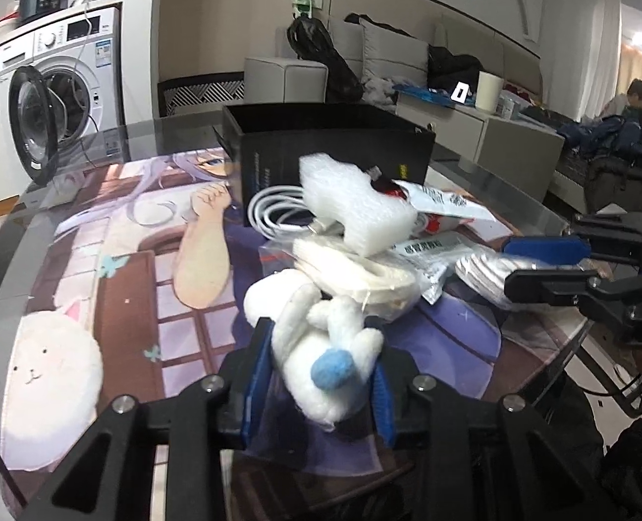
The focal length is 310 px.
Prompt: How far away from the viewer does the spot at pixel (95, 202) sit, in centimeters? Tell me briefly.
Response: The spot at pixel (95, 202) lies at roughly 24.3 centimeters from the camera.

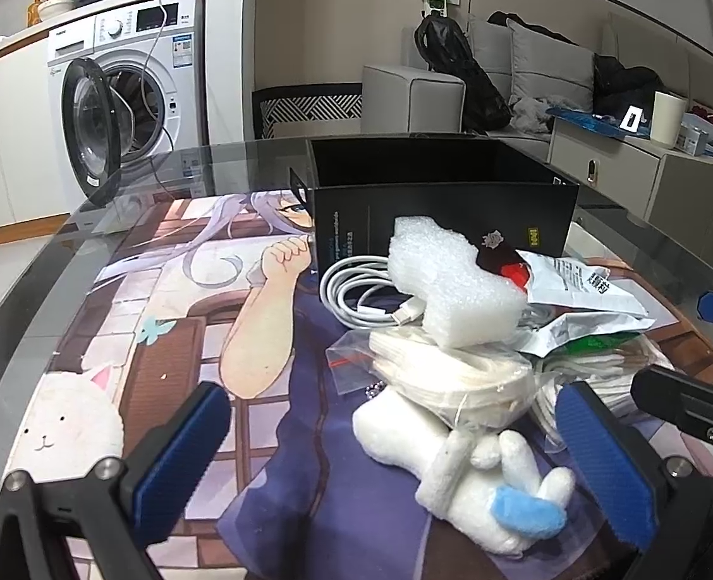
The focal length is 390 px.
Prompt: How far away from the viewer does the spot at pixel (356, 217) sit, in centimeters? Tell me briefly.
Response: The spot at pixel (356, 217) lies at roughly 21.3 centimeters from the camera.

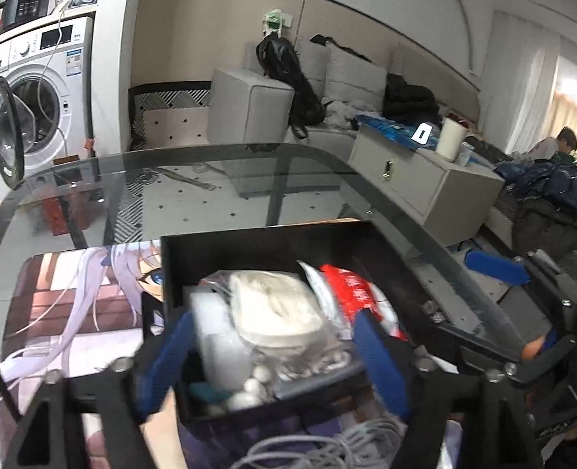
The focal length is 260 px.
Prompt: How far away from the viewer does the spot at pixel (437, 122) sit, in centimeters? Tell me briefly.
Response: The spot at pixel (437, 122) lies at roughly 143.1 centimeters from the camera.

